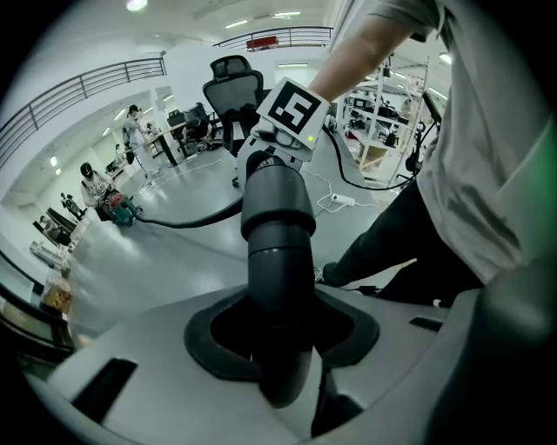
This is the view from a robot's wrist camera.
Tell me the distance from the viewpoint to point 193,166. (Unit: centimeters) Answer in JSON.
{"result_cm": 215.3}

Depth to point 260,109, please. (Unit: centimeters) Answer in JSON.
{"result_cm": 13.6}

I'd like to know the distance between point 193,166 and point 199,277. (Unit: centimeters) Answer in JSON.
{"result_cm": 220.0}

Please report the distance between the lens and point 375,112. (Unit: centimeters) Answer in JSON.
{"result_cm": 104.5}

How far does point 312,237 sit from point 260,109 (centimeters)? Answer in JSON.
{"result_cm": 96.2}

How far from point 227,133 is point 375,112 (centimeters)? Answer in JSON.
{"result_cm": 165.0}

